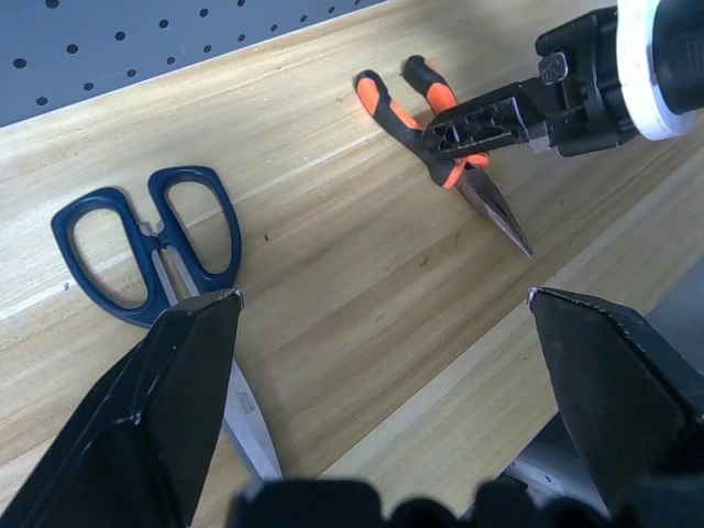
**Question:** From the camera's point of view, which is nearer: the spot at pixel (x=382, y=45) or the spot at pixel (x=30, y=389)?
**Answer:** The spot at pixel (x=30, y=389).

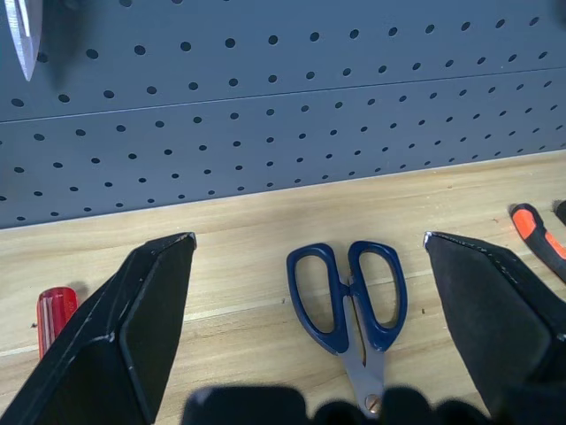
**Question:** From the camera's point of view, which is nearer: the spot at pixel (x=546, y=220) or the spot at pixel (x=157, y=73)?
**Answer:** The spot at pixel (x=157, y=73).

